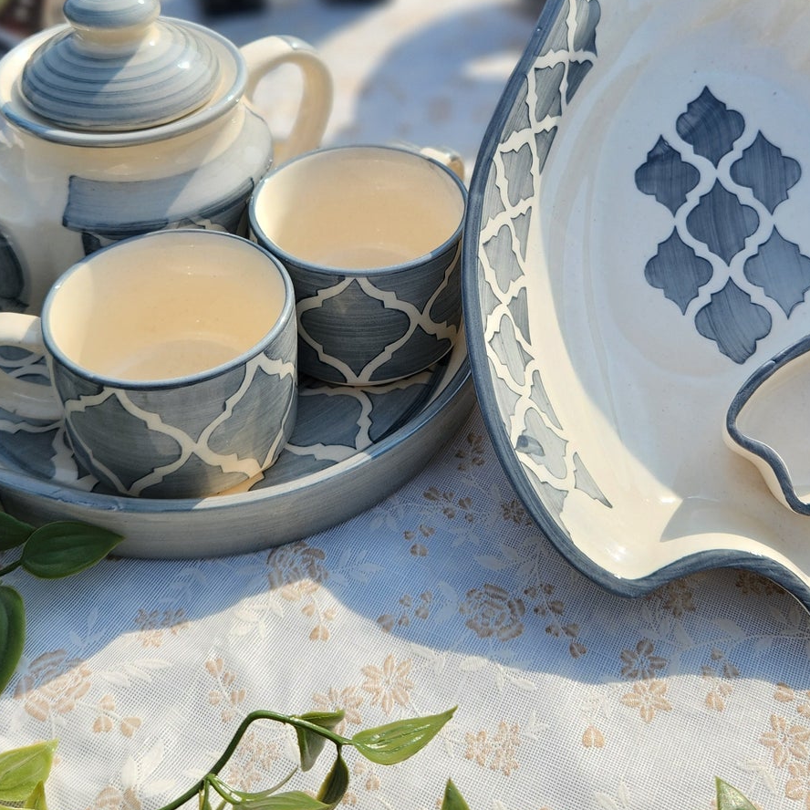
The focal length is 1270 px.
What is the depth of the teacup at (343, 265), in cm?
65.2
